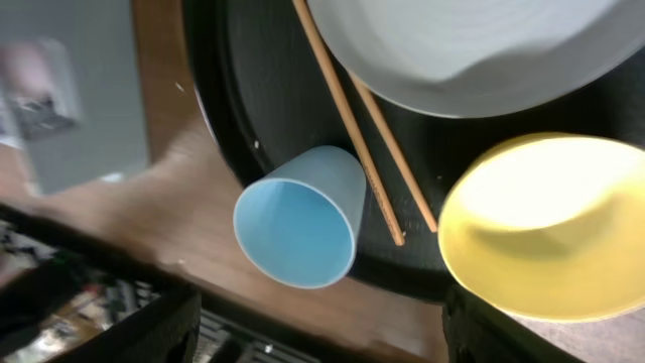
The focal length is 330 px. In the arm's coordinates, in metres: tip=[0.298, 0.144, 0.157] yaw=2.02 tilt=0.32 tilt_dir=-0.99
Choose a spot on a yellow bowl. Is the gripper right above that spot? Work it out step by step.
Yellow bowl: at (542, 221)
Where the gripper would land: (390, 133)
Offset right in the picture ≈ 0.109 m
Offset up in the picture ≈ -0.052 m
Picture right, in the arm's axes = (cos(yaw), sin(yaw)) = (cos(2.02), sin(2.02)) = (-0.434, 0.901)
Picture up, in the arm's axes = (-sin(yaw), cos(yaw)) = (-0.901, -0.434)
Move = offset right × picture right + offset up × picture up = 0.109 × (-0.434, 0.901) + (-0.052) × (-0.901, -0.434) = (0.000, 0.121) m
Target = tip + move = (0.298, 0.144) + (0.000, 0.121) = (0.298, 0.265) m
Length of the move = √(0.000² + 0.121²) = 0.121 m
Lined up (within 0.02 m)? 0.121 ≥ 0.02, so no
